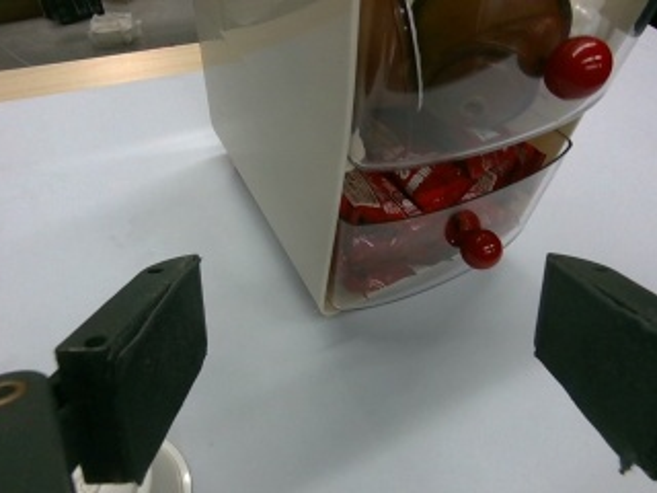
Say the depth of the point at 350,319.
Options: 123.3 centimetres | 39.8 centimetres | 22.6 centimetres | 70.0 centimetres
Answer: 22.6 centimetres
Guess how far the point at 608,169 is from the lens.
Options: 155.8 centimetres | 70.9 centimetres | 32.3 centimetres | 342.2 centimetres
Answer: 32.3 centimetres
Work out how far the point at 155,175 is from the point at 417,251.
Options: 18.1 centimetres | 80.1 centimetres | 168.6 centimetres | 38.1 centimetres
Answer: 18.1 centimetres
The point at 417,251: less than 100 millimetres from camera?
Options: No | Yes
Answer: No
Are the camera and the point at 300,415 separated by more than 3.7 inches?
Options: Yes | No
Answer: Yes
